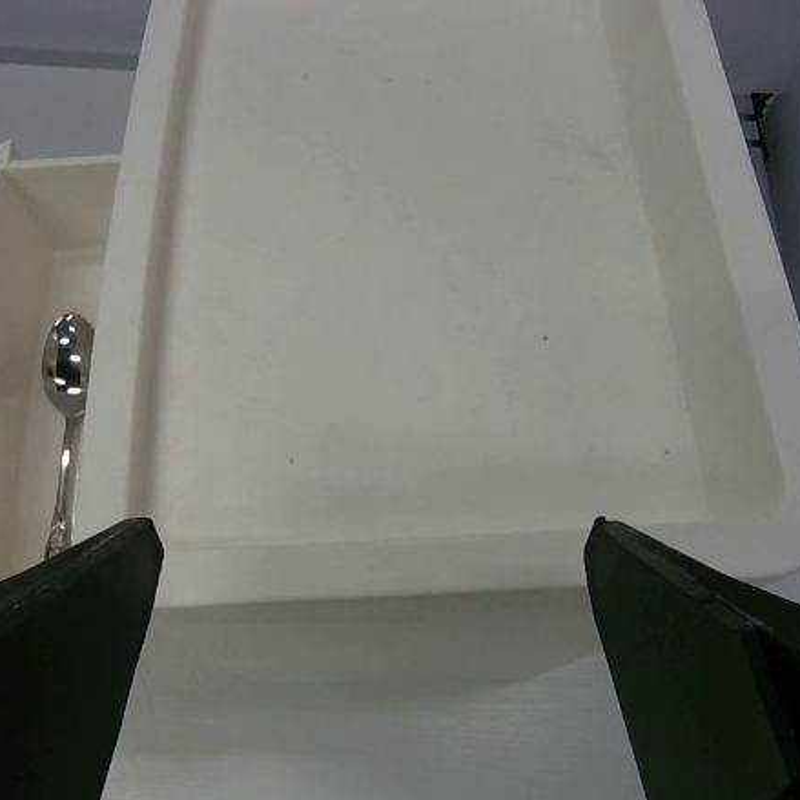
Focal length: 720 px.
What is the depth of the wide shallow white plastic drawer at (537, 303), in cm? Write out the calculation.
Physical span ≈ 20.2 cm
Opposite edges: (101, 303), (791, 303)
Span in pixels = 791 - 101 = 690 px
Depth = focal length * physical span / span in pixels = 720 * 20.2 / 690 = 21.1 cm
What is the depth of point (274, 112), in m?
0.261
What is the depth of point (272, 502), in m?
0.202
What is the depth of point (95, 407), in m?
0.212
